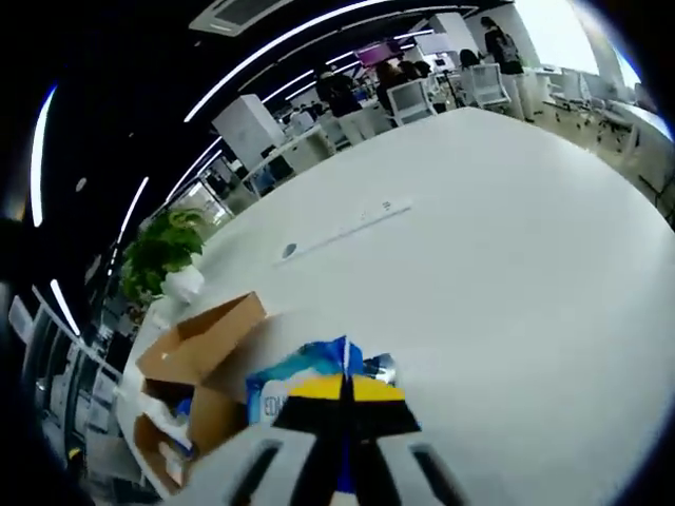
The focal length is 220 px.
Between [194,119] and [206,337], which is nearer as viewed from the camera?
[206,337]

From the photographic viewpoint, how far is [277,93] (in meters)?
4.578

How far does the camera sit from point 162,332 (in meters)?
0.625

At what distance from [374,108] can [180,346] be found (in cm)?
283.8

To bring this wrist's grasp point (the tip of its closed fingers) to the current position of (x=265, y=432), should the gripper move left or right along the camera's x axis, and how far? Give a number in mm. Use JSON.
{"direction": "left", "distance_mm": 39}

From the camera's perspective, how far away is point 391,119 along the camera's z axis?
2009mm

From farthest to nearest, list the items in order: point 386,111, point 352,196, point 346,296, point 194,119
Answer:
point 194,119
point 386,111
point 352,196
point 346,296

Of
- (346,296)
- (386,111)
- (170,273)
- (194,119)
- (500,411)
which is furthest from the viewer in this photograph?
(194,119)

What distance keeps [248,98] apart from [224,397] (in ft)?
19.922

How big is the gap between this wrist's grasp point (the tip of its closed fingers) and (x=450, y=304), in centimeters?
12.0

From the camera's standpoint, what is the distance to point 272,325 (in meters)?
0.317

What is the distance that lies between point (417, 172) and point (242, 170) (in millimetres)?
5910

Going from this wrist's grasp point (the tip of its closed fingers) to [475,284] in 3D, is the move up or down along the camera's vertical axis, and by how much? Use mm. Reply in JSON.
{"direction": "up", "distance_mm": 42}

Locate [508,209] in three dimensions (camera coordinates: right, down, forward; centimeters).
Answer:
(21.6, -8.3, 23.3)

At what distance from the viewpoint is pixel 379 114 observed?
215.7 cm

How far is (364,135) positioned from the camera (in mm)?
2259

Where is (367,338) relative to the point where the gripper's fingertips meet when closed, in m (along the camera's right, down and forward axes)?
(0.009, 0.016, 0.098)

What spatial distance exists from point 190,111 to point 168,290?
13.582 ft

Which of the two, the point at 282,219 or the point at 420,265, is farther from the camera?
the point at 282,219

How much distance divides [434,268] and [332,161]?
0.696m

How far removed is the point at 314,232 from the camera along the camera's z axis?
0.443m

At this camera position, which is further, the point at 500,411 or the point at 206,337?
the point at 206,337

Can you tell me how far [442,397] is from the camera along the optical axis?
0.489 ft

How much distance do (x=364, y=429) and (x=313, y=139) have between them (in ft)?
11.144

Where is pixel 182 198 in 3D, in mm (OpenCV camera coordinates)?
(-4745, -2085, 4843)

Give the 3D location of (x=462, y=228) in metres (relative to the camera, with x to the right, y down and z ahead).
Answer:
(0.148, -0.055, 0.257)

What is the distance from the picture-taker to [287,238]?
49.6cm
